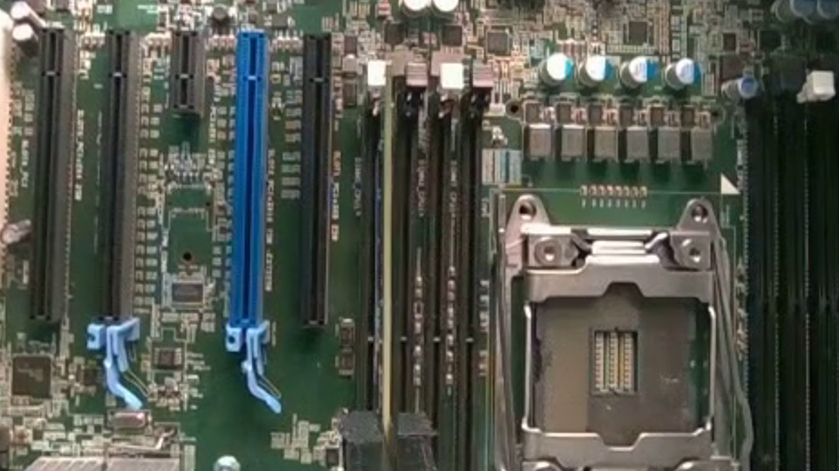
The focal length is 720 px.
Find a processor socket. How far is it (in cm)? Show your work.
Pixel: (617, 352)
Endpoints: (496, 355), (739, 363)
Span in pixels = sqrt((739 - 496)^2 + (363 - 355)^2) = 243 px
Physical span: about 7.7 cm
Depth = focal length * physical span / span in pixels = 720 * 7.7 / 243 = 22.8 cm
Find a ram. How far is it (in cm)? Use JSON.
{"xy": [386, 245], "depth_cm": 22.3}
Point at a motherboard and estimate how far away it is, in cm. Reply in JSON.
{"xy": [182, 207], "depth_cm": 22.6}
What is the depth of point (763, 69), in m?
0.233
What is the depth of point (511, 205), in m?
0.228
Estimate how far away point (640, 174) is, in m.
0.230
